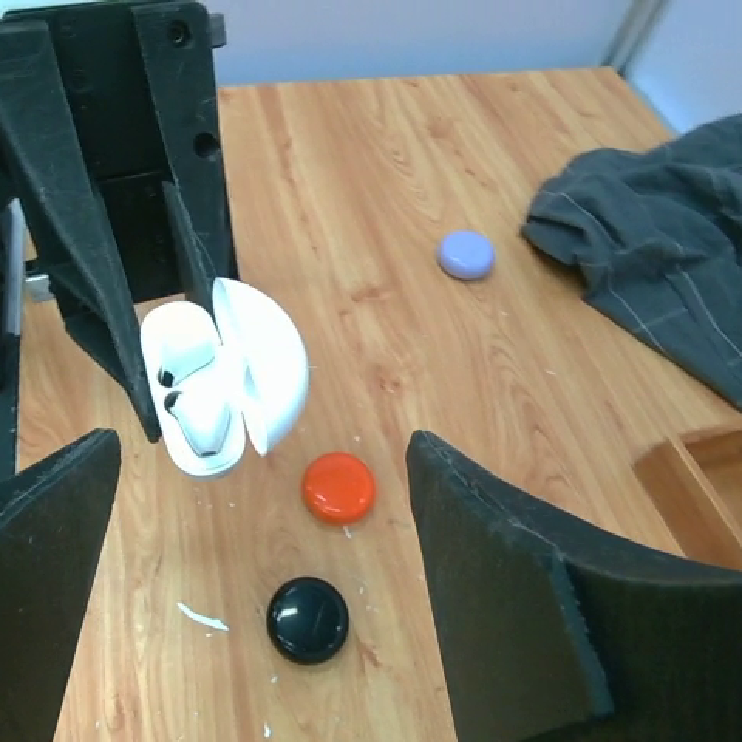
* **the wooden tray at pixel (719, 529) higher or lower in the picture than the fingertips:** lower
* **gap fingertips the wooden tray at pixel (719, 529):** 36.7 centimetres
